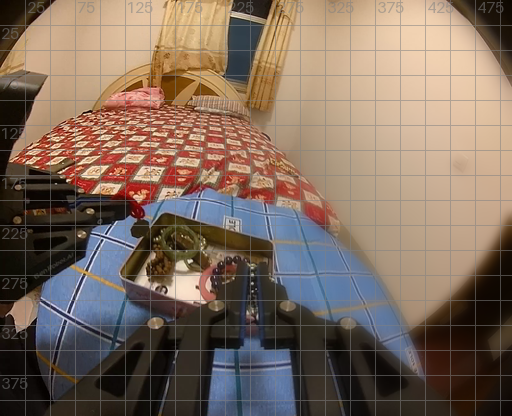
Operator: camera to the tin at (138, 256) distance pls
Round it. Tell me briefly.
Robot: Seen from the camera, the tin at (138, 256) lies at a depth of 25 cm.
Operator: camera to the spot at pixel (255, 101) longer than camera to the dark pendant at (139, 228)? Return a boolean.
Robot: True
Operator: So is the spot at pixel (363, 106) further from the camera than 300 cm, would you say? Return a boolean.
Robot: False
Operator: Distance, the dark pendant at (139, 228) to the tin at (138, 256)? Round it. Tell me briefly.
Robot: Straight-line distance, the dark pendant at (139, 228) to the tin at (138, 256): 10 cm.
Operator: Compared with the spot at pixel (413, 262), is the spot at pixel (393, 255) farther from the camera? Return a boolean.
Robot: True
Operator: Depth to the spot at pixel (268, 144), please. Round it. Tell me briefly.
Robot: The camera sees the spot at pixel (268, 144) at a depth of 117 cm.
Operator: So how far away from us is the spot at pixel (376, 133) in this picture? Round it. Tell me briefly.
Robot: The camera is separated from the spot at pixel (376, 133) by 114 cm.
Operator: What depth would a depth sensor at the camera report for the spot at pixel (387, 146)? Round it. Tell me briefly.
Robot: The spot at pixel (387, 146) has a depth from the camera of 106 cm.
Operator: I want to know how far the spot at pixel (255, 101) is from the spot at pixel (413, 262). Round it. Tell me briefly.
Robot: Going straight from the spot at pixel (255, 101) to the spot at pixel (413, 262) covers 215 cm.
